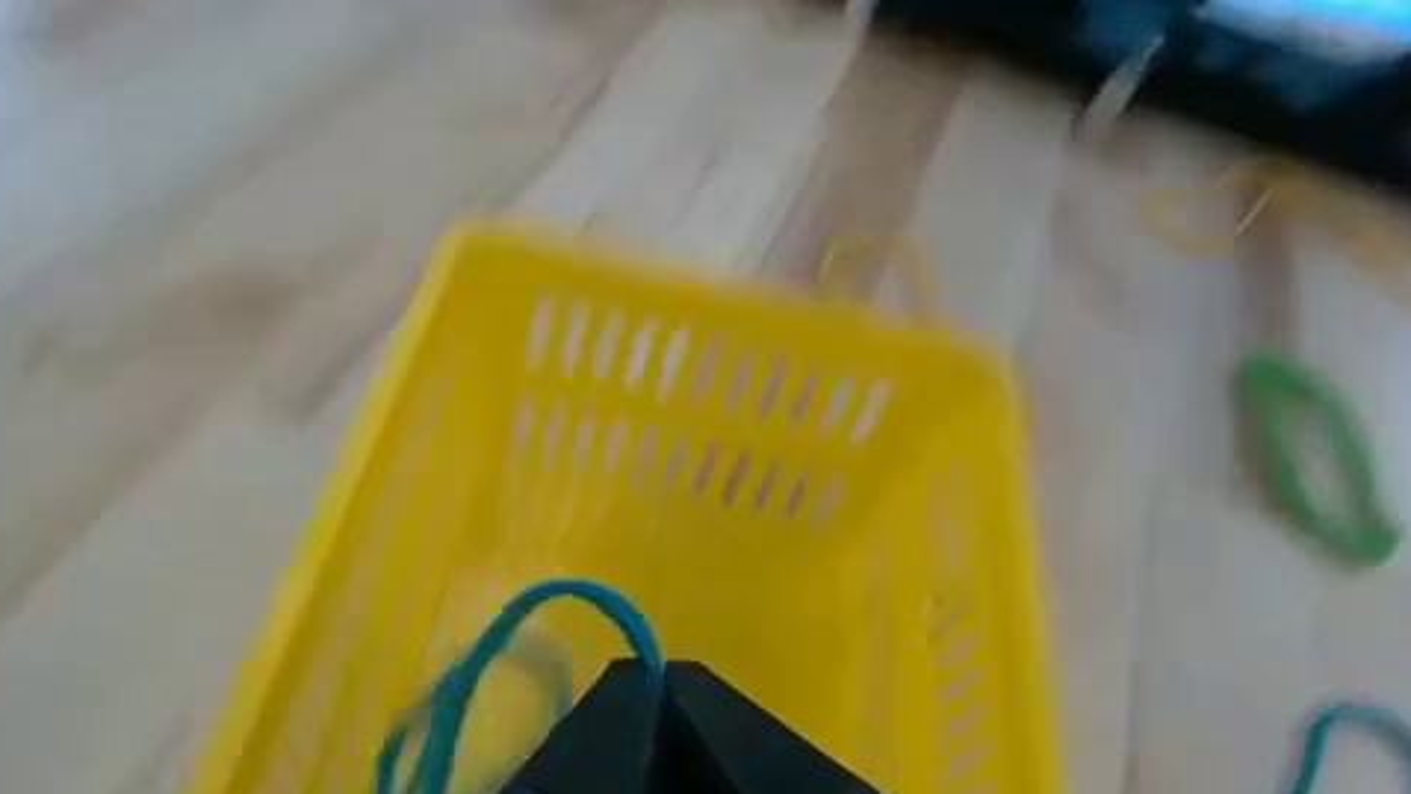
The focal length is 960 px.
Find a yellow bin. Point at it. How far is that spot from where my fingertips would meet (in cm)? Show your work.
Where the fingertips would meet: at (667, 708), depth ≈ 11.0 cm
Yellow bin: at (668, 432), depth ≈ 21.1 cm
Ahead = object depth - fingertip depth = 21.1 - 11.0 = 10.1 cm
Right of the fingertips ≈ 1.0 cm
Down from the fingertips ≈ -4.3 cm
Distance = sqrt(ahead^2 + right^2 + down^2) = sqrt(10.1^2 + 1.0^2 + (-4.3)^2) = 11.0 cm
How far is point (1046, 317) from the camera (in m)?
0.297
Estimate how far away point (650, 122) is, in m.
0.330
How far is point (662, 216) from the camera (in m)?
0.298
